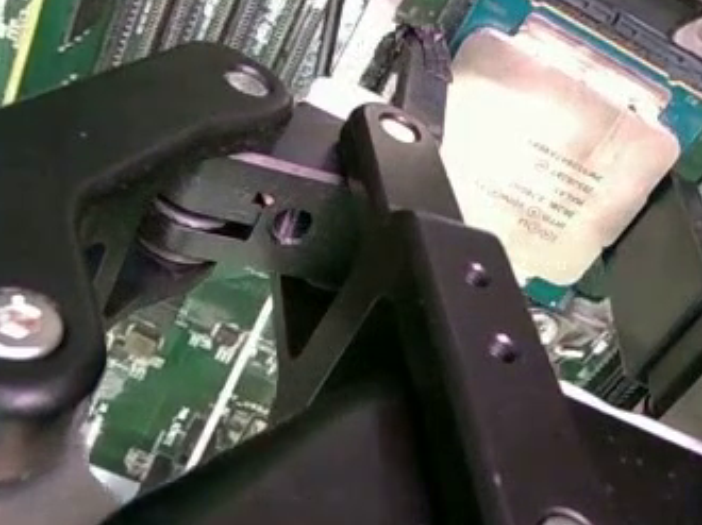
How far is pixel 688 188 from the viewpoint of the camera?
14.3cm

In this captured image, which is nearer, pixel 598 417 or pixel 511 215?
pixel 598 417

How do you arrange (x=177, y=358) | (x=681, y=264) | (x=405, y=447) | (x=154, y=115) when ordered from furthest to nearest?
(x=177, y=358)
(x=681, y=264)
(x=154, y=115)
(x=405, y=447)

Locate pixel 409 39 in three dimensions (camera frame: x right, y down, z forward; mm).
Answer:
(10, -37, 138)

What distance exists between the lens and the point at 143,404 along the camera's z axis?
22.0 centimetres

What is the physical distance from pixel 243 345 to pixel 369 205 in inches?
4.21

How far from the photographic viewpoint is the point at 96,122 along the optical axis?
93 millimetres

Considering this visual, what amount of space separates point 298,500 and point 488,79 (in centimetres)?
9.0

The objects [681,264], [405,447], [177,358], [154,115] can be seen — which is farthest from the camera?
[177,358]

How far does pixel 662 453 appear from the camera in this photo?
0.089 meters

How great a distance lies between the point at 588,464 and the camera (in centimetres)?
7.2

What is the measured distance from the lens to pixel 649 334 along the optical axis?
13.2 centimetres

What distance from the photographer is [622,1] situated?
0.136 meters

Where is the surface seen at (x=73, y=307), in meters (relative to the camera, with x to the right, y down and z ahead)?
(-0.022, 0.003, 0.073)

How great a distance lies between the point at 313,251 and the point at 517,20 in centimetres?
5.5

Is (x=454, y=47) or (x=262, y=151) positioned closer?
(x=262, y=151)

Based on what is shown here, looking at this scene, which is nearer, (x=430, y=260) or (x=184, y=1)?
(x=430, y=260)

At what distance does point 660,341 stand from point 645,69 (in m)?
0.046

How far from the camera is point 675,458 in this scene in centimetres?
8.9

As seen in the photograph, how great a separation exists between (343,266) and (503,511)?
0.055m

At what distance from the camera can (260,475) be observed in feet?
0.224

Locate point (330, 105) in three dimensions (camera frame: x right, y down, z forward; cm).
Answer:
(-0.3, -2.3, 12.3)

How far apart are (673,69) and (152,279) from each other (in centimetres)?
9.2
